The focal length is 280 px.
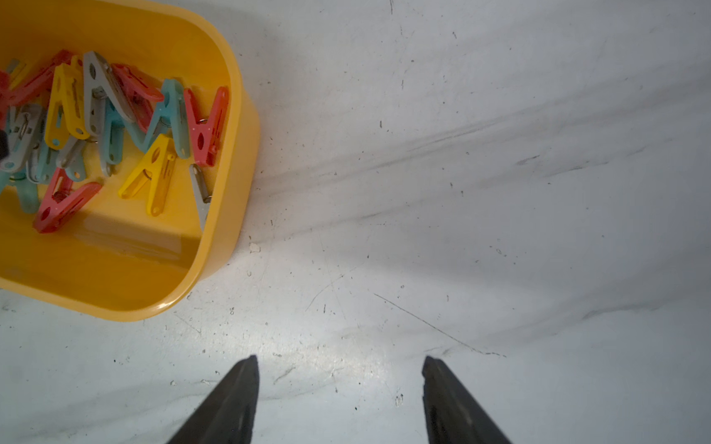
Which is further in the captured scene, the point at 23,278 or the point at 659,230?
the point at 659,230

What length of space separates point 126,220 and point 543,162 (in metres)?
0.316

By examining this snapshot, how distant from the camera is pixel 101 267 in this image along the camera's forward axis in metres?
0.189

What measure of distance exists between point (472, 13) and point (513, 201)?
5.23 inches

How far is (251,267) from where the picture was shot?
0.210 meters

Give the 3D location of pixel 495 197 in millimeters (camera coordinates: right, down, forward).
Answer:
(100, -17, 205)

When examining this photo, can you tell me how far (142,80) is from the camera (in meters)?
0.202

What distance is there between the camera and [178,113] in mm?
202

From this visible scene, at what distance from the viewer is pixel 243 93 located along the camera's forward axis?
0.148 metres

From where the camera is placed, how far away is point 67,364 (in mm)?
214

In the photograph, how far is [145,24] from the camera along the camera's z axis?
163 mm

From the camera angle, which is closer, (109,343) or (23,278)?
(23,278)

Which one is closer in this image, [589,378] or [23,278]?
[23,278]

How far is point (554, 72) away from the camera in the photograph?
0.674 feet

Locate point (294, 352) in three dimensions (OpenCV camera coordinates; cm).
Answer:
(-4.6, 9.1, 20.8)

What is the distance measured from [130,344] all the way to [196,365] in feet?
0.184

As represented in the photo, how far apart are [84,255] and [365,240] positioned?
0.686 ft

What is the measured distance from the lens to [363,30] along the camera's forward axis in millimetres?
210

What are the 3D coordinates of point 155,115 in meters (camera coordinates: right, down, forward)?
(-0.149, -0.074, 0.200)

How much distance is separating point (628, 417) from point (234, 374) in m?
0.263

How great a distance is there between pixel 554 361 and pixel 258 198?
237 millimetres
